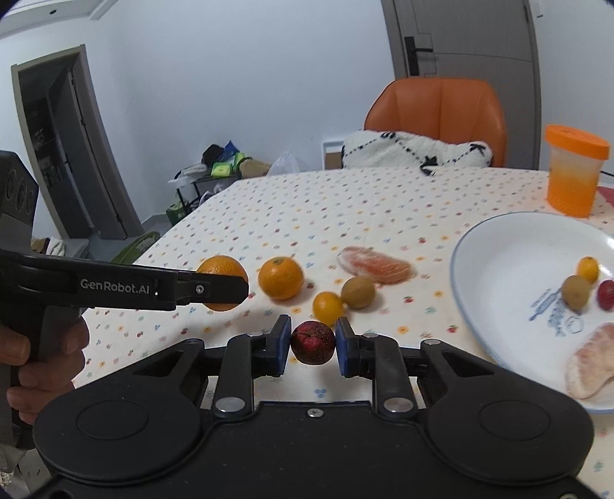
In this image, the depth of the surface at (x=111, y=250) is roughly 239.5 centimetres.
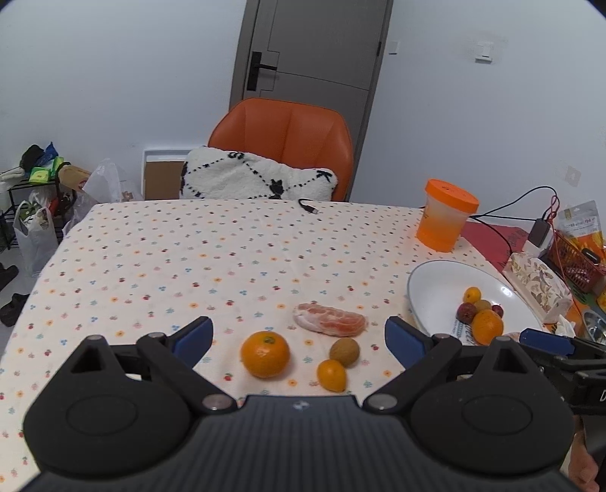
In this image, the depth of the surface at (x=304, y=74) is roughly 141.9 centimetres.
